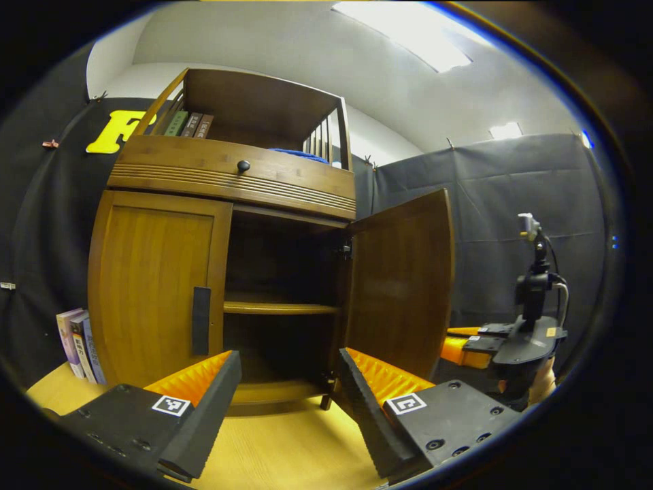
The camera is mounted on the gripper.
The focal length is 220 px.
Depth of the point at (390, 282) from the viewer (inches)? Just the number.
15.4
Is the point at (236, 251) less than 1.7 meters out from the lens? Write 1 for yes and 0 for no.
1
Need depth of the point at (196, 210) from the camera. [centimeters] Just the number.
35.9
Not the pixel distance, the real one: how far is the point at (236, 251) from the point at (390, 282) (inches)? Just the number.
22.4
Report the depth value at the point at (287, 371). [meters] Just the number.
0.583
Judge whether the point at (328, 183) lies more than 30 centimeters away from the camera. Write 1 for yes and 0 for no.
1
